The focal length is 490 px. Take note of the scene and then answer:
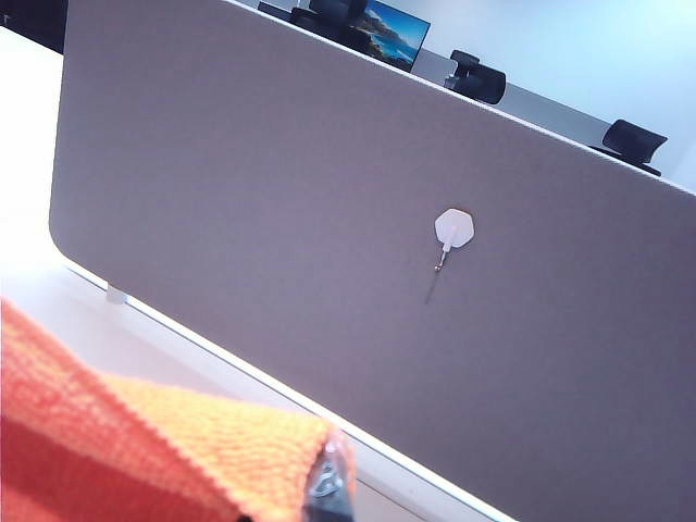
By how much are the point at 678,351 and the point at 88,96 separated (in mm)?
559

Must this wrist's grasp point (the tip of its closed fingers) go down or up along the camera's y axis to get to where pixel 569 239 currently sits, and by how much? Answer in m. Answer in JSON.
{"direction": "up", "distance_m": 0.052}

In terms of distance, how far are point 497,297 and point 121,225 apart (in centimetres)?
38.6

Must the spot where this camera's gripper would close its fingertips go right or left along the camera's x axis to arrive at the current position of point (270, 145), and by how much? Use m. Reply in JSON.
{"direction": "left", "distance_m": 0.064}

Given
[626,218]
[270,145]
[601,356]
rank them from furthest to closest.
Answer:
[270,145], [601,356], [626,218]

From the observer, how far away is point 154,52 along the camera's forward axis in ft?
1.458

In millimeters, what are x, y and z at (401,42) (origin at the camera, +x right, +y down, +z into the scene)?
(278, -1267, 2906)

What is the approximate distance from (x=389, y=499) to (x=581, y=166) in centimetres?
33.0

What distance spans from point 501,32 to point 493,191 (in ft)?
9.487

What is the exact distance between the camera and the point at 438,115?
374 millimetres

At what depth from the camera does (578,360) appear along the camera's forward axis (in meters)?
0.389

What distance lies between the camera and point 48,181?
0.755 metres

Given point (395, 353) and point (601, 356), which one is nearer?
point (601, 356)

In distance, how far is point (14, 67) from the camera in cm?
117.8

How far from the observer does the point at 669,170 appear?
280.5 centimetres

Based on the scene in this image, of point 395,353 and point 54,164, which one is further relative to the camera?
point 54,164

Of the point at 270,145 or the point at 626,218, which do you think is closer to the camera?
the point at 626,218

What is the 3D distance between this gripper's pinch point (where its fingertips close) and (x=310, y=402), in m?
0.439

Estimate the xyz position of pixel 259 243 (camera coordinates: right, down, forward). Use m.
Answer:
(-0.089, -0.015, 0.464)

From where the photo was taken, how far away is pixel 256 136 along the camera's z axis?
433 mm

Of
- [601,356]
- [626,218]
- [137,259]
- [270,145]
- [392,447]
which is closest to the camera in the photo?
[626,218]

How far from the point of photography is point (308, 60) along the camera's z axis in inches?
15.63

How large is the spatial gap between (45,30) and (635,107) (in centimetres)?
287.7

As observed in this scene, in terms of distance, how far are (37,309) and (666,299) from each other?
573 mm

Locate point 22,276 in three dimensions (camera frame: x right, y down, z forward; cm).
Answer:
(-36.8, 1.9, 55.0)

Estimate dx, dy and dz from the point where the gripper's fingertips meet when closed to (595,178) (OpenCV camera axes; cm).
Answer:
(17.8, -9.4, 25.3)

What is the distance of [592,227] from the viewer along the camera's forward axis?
35.9cm
